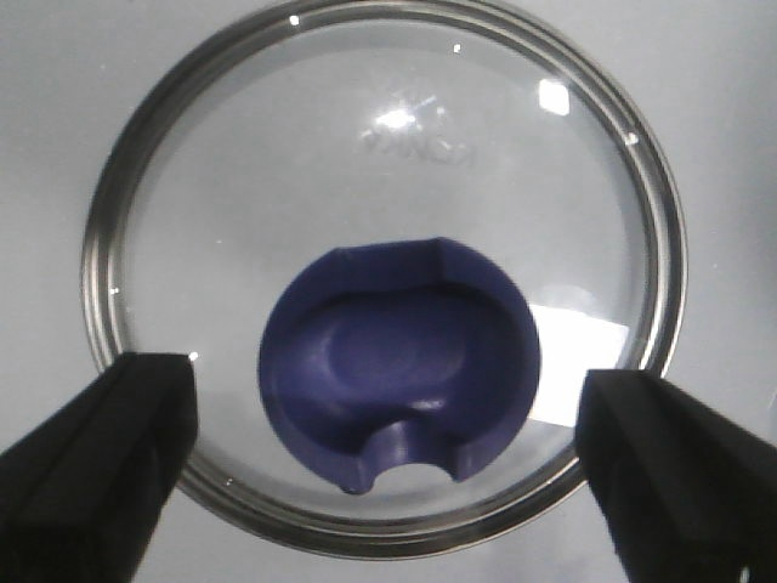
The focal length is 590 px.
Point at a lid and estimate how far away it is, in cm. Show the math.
Position in the image: (330, 124)
Edges: (84, 278), (684, 278)
Size in the image = 684 - 84 = 600 px
Real size ≈ 18.2 cm
Distance = focal length × real size / size in the image = 590 × 18.2 / 600 = 17.9 cm
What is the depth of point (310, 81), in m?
0.17
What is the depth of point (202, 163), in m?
0.17
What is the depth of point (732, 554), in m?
0.07
